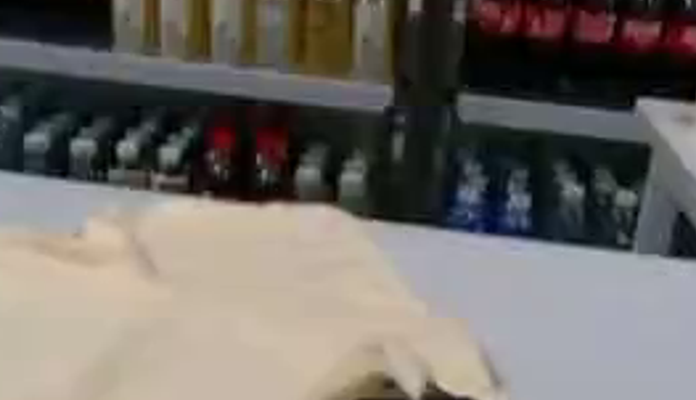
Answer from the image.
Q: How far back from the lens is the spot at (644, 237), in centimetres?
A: 115.5 centimetres
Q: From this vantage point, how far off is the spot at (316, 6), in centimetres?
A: 133.1 centimetres
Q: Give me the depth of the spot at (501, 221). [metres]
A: 1.363 metres
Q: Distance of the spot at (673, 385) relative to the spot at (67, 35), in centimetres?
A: 115.8 centimetres
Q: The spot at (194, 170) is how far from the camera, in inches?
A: 55.7 inches
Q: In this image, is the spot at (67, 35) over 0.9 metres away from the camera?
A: yes
